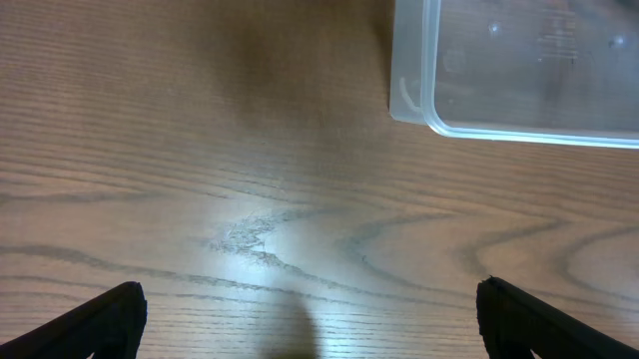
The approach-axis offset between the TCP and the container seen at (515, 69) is 22.1 centimetres.
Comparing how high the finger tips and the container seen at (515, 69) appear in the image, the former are lower.
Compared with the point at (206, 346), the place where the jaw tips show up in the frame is higher.
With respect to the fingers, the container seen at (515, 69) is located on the right.
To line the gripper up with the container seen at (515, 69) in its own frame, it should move 16.7 centimetres right and 3.6 centimetres up.
